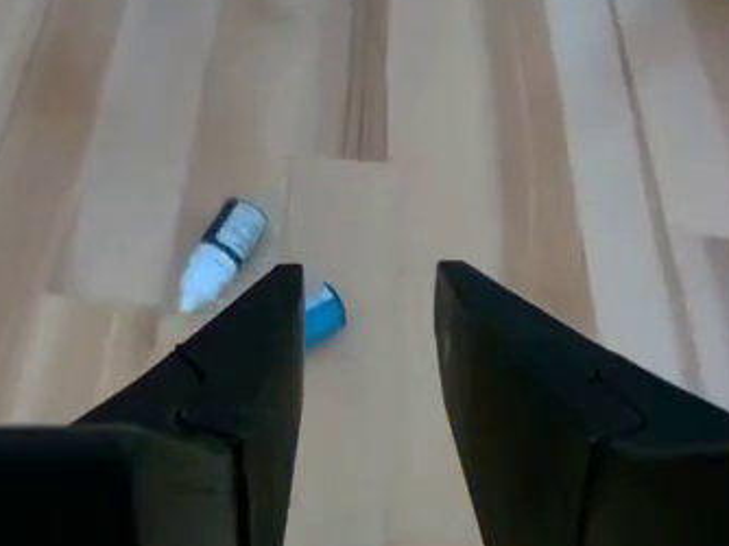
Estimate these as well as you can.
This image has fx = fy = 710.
The forward distance from the fingertips along the tool axis to the tiny white-capped bottle at [234, 232] is 0.149 metres.
The lateral move that lines the hand up with the tiny white-capped bottle at [234, 232] is 0.040 metres to the left.
